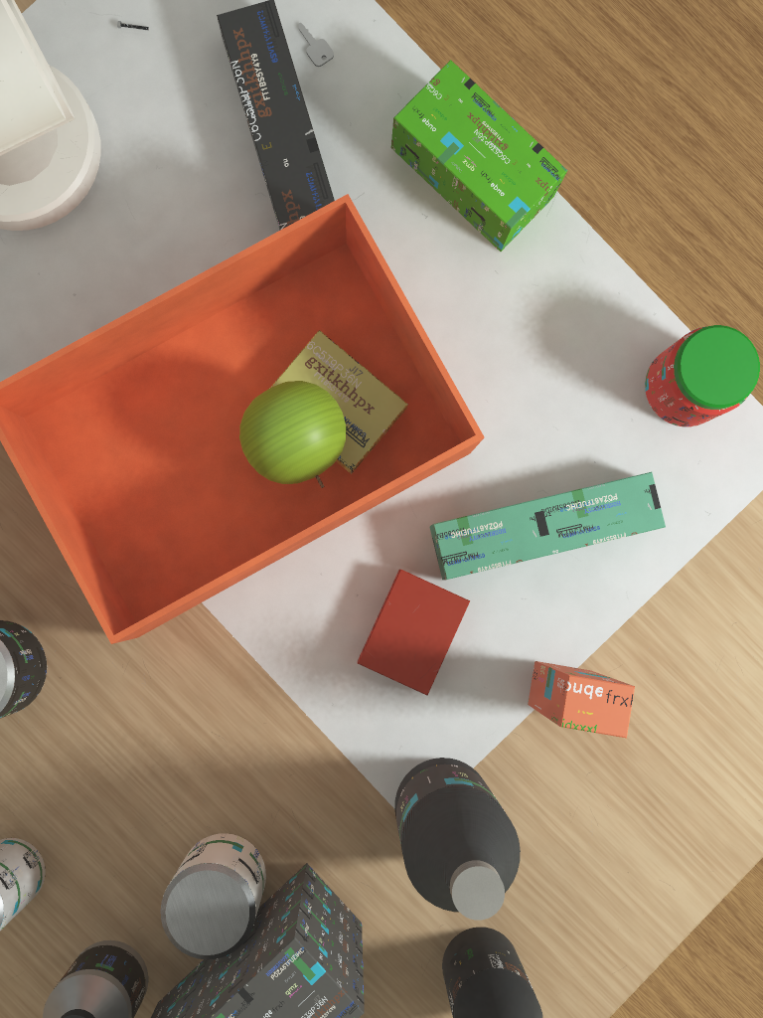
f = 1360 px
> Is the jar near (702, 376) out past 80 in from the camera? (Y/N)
N
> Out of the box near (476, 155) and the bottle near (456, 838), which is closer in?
The bottle
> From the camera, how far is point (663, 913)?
42.0 in
